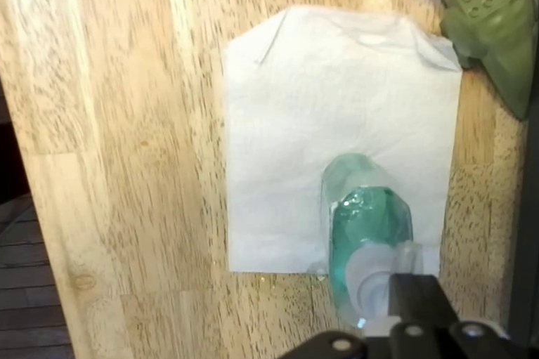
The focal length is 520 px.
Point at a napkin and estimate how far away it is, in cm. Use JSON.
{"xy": [343, 79], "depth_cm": 31.1}
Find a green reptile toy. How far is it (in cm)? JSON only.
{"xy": [490, 17], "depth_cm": 25.9}
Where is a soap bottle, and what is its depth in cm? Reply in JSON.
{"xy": [371, 247], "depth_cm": 22.3}
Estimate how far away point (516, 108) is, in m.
0.30
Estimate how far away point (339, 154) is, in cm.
32.6
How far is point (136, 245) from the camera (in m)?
0.34
